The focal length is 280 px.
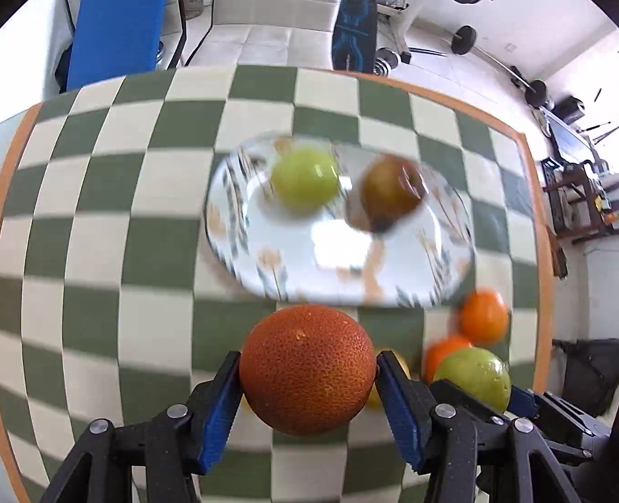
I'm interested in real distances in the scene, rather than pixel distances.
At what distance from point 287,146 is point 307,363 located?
0.757ft

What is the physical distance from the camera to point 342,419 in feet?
0.298

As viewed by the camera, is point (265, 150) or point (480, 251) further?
point (480, 251)

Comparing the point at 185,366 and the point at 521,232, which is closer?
the point at 185,366

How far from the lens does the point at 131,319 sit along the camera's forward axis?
23.0cm

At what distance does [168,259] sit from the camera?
24.9 cm

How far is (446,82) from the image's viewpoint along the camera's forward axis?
141.9 centimetres

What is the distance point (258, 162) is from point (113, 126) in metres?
0.203

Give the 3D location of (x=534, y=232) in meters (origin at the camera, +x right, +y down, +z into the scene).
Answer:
(0.373, -0.043, 0.356)

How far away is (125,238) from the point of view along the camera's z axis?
0.799ft

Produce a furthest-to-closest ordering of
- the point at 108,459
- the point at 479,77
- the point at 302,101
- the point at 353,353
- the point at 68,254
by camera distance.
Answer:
the point at 479,77
the point at 302,101
the point at 68,254
the point at 353,353
the point at 108,459

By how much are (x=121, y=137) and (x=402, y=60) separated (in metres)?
1.708

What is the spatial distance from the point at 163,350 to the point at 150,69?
0.755 m

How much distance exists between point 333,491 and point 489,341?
24.8 cm

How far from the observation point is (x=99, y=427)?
0.056 meters

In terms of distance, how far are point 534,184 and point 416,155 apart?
27.4 centimetres

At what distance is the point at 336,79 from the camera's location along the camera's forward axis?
328 mm

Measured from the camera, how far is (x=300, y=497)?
0.222 m

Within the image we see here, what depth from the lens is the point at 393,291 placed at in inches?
10.48

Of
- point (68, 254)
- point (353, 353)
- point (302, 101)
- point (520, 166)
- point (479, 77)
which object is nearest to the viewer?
point (353, 353)

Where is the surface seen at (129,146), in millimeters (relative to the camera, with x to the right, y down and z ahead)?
(-205, -128, 261)

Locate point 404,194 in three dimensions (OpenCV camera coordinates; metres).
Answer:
(0.085, -0.053, 0.239)

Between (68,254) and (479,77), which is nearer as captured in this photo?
(68,254)
